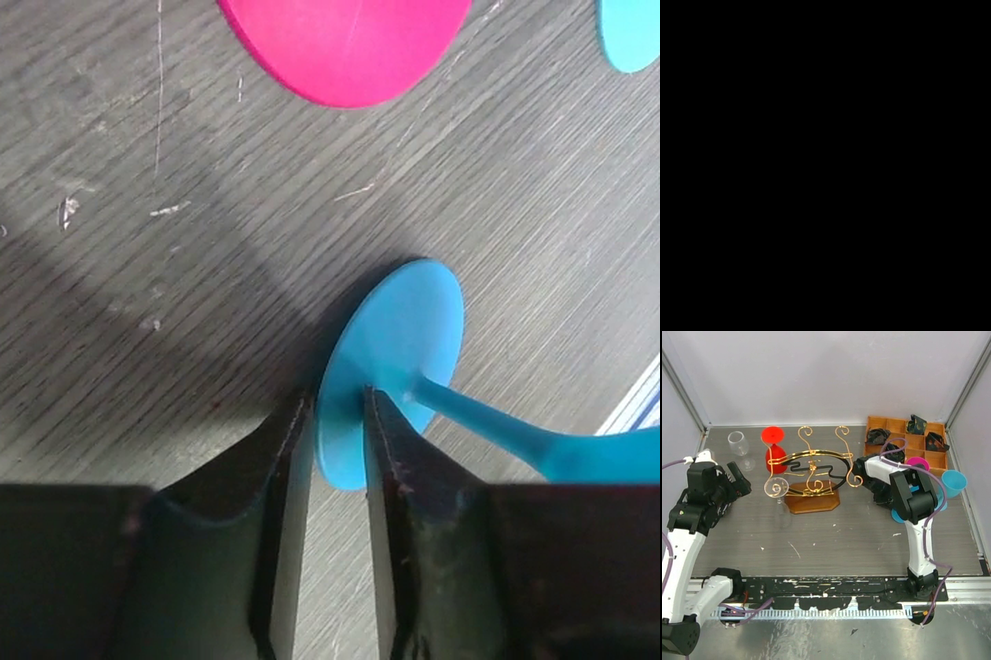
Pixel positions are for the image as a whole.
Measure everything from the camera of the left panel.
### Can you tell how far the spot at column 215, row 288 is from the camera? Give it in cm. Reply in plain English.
Maybe 11.7 cm.

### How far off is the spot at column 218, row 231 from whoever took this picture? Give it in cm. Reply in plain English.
I'd say 11.2 cm.

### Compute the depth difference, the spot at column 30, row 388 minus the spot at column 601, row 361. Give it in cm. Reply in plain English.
Roughly -20.7 cm.

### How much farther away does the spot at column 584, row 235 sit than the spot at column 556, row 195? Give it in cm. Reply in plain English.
3.0 cm.

